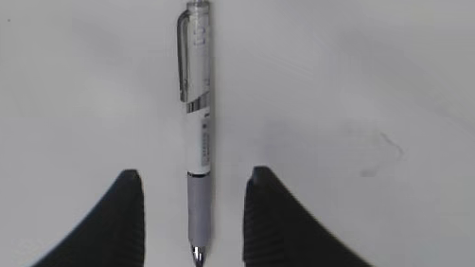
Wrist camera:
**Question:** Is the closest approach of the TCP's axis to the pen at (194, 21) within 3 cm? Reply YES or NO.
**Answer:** YES

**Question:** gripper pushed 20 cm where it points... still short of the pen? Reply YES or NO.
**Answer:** NO

